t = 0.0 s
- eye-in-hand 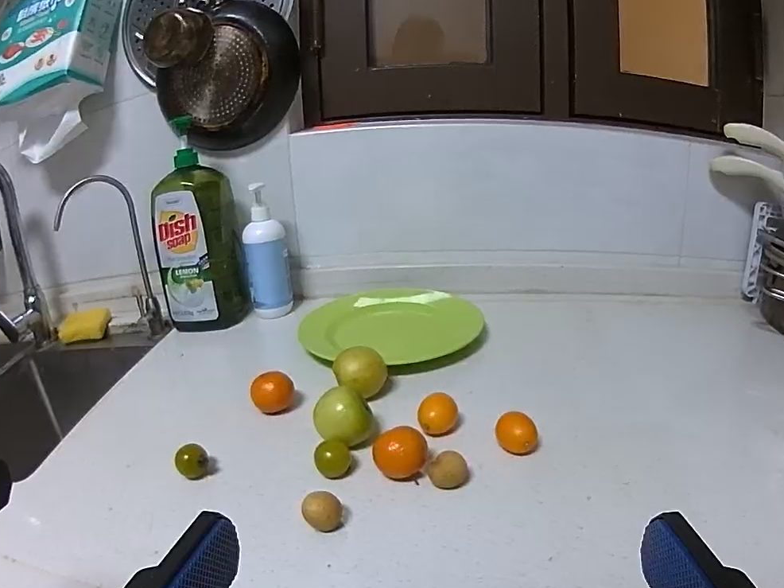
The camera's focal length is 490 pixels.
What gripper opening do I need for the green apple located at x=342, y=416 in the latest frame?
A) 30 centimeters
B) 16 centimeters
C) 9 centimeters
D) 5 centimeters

D) 5 centimeters

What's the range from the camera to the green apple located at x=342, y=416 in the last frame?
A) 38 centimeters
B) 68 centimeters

A) 38 centimeters

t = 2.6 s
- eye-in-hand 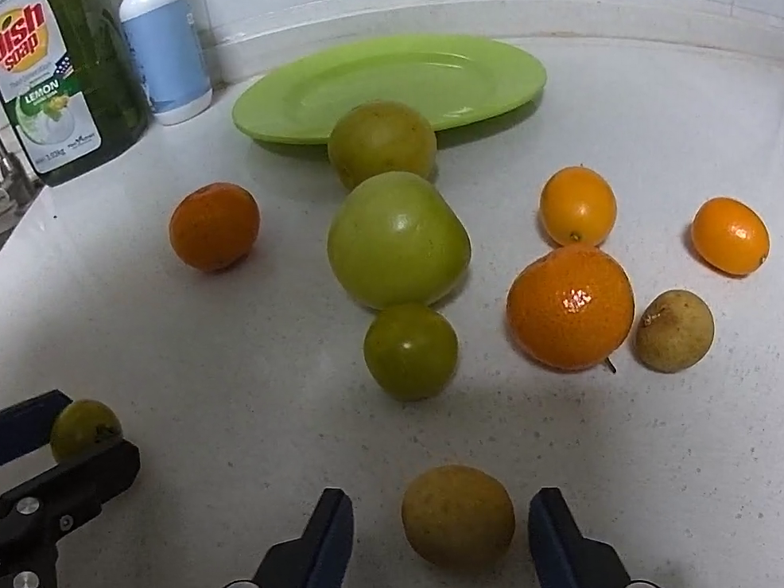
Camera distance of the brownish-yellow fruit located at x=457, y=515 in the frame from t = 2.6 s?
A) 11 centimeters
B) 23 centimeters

A) 11 centimeters

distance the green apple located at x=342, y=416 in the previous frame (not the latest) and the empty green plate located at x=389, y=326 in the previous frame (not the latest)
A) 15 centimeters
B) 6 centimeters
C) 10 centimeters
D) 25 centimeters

D) 25 centimeters

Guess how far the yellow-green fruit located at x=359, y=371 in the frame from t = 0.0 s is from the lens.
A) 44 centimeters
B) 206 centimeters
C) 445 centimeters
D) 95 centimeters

A) 44 centimeters

